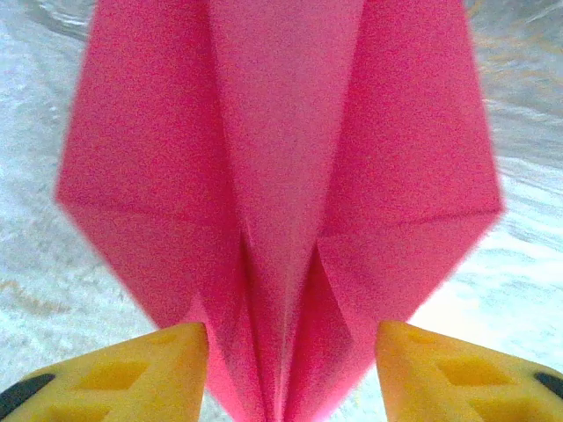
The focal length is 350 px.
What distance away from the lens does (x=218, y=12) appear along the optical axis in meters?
0.098

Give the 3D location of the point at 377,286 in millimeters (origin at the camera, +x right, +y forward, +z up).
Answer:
(28, 104, -23)

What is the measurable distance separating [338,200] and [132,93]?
0.065 metres

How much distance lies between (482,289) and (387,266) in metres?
0.047

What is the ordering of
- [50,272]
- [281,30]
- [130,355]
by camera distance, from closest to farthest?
[130,355], [281,30], [50,272]

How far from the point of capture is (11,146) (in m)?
0.107

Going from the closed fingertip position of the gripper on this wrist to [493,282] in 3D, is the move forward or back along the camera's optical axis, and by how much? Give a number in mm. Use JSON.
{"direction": "forward", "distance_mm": 31}

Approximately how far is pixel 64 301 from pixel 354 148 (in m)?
0.111

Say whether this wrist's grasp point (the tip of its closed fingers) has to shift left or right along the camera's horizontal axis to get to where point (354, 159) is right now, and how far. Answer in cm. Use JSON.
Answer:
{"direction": "right", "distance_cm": 2.0}

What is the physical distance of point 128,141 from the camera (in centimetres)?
8.9

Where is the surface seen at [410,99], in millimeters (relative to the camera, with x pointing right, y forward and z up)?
(36, 100, 33)

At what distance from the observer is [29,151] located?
0.107 metres

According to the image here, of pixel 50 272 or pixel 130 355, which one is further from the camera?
pixel 50 272

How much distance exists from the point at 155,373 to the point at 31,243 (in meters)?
0.080

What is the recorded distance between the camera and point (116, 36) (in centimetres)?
8.8

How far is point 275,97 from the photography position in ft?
0.326

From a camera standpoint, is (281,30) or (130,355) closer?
(130,355)

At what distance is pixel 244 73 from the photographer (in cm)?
10.0

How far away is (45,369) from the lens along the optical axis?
66mm

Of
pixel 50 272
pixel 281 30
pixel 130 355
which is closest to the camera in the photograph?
pixel 130 355

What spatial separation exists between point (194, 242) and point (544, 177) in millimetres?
117

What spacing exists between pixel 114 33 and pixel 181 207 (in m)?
0.048

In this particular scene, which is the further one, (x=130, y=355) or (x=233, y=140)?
(x=233, y=140)

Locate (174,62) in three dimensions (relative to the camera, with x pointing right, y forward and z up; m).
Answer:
(-0.031, 0.094, 0.041)

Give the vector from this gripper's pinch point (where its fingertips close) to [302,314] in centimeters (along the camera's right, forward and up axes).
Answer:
(0.4, 1.3, 0.4)

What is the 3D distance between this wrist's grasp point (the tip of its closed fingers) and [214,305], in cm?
2.5

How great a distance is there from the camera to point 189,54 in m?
0.097
